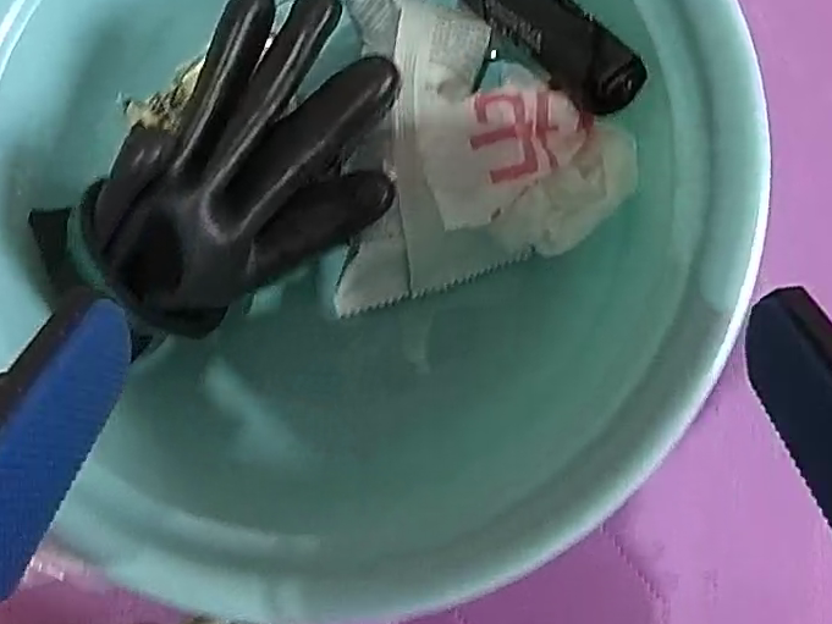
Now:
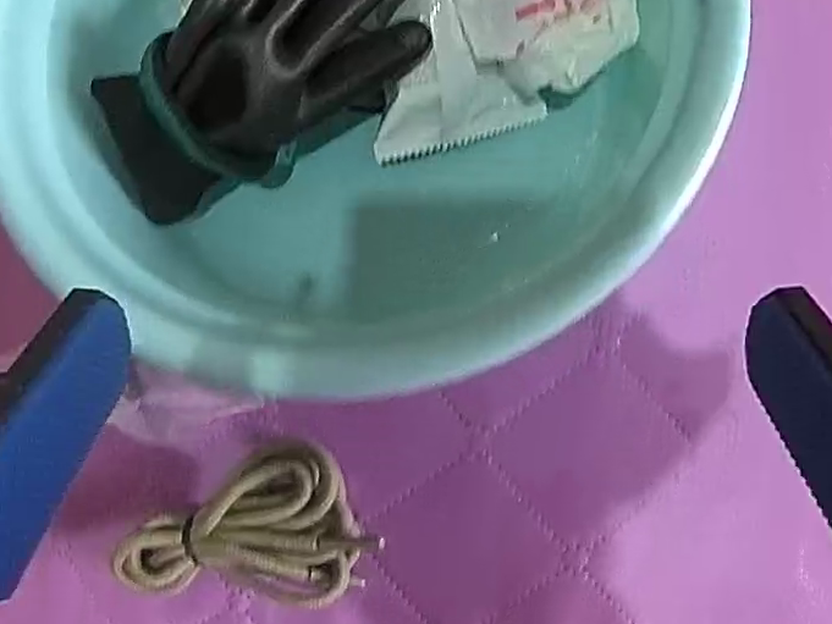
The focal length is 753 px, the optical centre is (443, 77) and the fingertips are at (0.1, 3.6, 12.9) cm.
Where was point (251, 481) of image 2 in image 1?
out of view
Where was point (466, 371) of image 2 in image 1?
[446, 602]
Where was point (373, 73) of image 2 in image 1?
[330, 228]
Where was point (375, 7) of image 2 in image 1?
[327, 161]
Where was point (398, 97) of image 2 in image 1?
[359, 250]
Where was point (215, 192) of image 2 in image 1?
[158, 351]
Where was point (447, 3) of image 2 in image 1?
[413, 153]
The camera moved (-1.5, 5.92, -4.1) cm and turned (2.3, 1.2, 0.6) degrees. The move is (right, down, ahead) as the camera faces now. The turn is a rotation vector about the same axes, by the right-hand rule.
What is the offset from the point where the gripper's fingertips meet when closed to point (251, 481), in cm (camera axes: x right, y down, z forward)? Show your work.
Match in image 1: out of view, so can't triangulate
Depth ~ 23.8 cm
Right of the camera ~ -6.9 cm
Down from the camera ~ 14.6 cm
Offset = (right, down, depth) - fingertips = (-6.9, 14.6, 23.8) - (0.1, 3.6, 12.9) = (-7.0, 11.0, 10.9) cm
Between the fingers? no
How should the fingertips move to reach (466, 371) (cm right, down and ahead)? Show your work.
Match in image 1: (446, 602)
Lens distortion: too large to triangulate
Depth ~ 18.3 cm
Right of the camera ~ 0.6 cm
Down from the camera ~ 7.6 cm
Offset = (right, down, depth) - fingertips = (0.6, 7.6, 18.3) - (0.1, 3.6, 12.9) = (0.5, 4.0, 5.4) cm
Between the fingers? no
